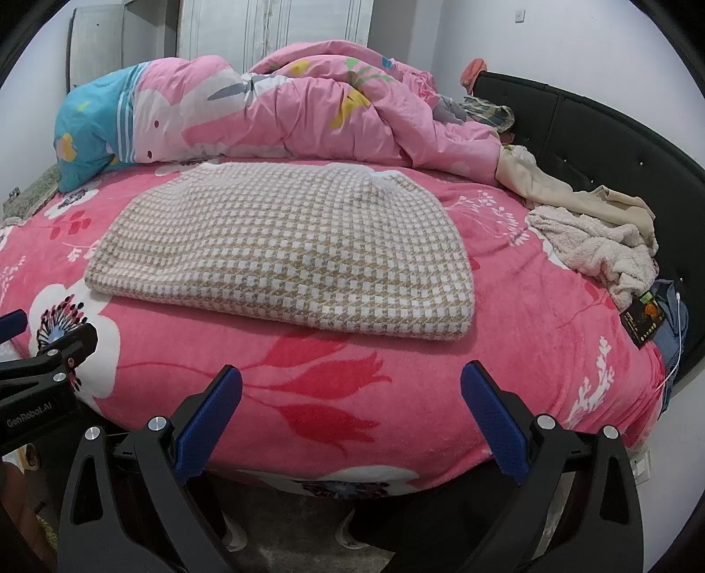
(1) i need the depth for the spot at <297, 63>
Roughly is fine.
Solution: 0.51 m
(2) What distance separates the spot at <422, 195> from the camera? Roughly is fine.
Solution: 0.36 m
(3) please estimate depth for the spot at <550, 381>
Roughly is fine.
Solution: 0.21 m
